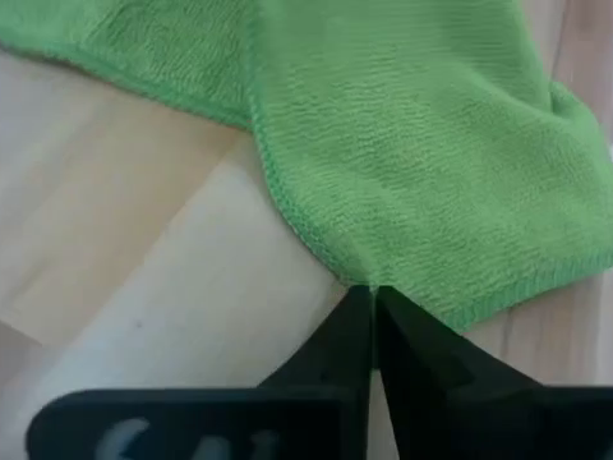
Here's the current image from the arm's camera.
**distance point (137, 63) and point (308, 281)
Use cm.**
About 7.6 centimeters apart.

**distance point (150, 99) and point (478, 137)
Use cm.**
About 10.0 centimeters apart.

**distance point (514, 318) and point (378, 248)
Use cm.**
About 4.6 centimeters apart.

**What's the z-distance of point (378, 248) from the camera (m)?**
0.113 meters.

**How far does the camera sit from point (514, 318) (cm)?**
Close to 11.6 centimeters.

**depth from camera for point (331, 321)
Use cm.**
Estimated at 8.3 centimeters.

